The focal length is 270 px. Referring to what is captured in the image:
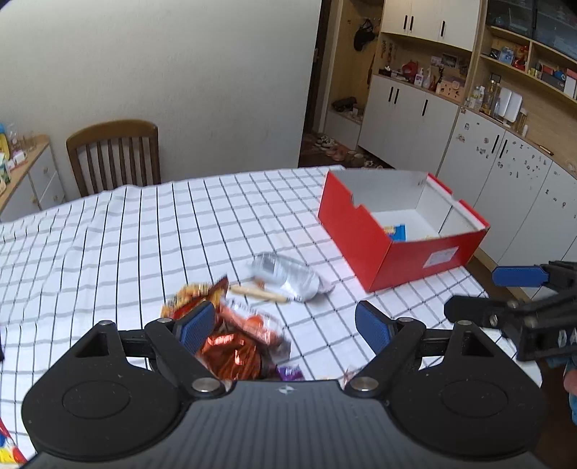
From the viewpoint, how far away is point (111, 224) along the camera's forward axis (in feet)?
1.505

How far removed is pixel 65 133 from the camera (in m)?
0.812

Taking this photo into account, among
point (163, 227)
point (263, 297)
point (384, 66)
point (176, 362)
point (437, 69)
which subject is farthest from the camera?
point (384, 66)

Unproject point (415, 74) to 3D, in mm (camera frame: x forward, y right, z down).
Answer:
(2028, 1255, -1608)

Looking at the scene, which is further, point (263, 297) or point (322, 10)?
point (322, 10)

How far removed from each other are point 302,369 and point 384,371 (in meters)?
0.267

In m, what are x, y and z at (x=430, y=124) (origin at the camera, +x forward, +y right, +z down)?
(1.812, 1.173, -0.946)

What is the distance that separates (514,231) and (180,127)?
2.146 m

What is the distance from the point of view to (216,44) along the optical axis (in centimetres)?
91.3

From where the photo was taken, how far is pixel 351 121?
2.660 metres

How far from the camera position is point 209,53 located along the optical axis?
3.051 feet

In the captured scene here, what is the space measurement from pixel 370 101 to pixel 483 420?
279.1 cm

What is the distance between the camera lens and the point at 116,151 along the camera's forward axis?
38.65 inches

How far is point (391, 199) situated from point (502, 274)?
1.434 ft

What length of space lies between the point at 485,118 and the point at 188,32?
1.906 m

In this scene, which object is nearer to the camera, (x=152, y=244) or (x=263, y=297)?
(x=263, y=297)

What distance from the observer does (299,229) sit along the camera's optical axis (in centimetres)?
51.5

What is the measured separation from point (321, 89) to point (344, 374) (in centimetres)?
322.2

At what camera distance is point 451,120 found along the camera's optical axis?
1.635 meters

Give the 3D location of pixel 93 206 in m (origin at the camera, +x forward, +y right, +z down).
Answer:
(0.484, -0.424, -0.076)

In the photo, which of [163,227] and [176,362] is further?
[163,227]

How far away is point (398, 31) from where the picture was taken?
1.705 m

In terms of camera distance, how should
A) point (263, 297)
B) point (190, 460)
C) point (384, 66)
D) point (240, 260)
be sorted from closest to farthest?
point (190, 460) → point (263, 297) → point (240, 260) → point (384, 66)
